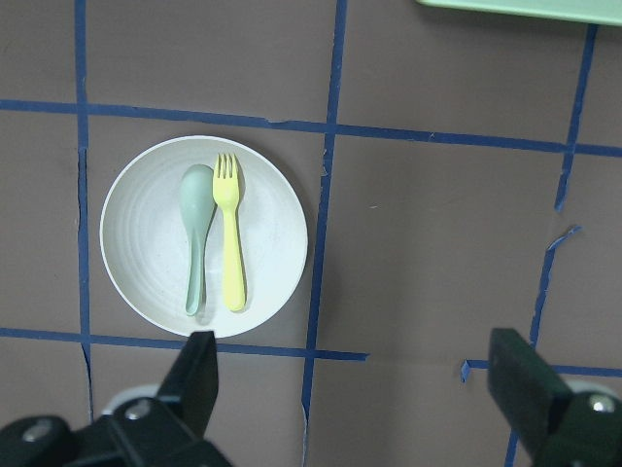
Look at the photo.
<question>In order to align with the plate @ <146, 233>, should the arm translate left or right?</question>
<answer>Left</answer>
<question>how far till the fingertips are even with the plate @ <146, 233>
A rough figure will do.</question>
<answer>0.29m</answer>
